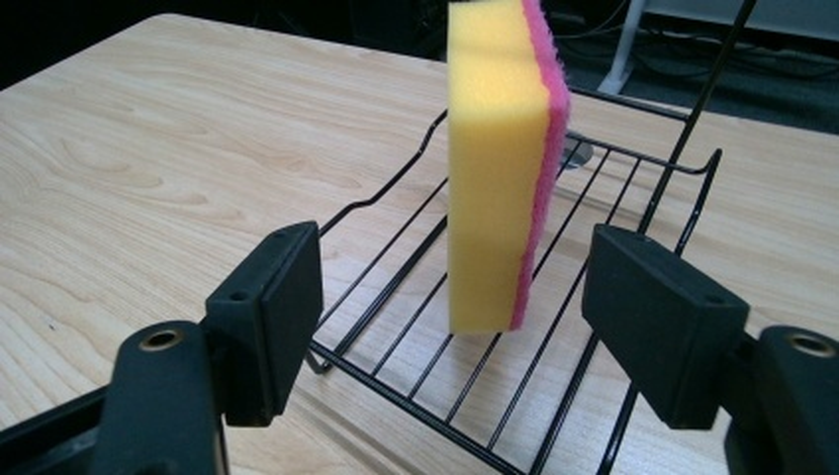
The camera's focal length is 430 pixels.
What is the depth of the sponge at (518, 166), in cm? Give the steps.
Real span ≈ 2.8 cm
Endpoints: (450, 166), (557, 166)
Span in the image = 557 − 450 = 107 px
Depth = focal length × real span ÷ span in the image = 430 × 2.8 ÷ 107 = 11.3 cm
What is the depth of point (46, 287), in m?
0.27
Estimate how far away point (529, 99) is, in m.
0.10
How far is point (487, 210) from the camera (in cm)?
12.5
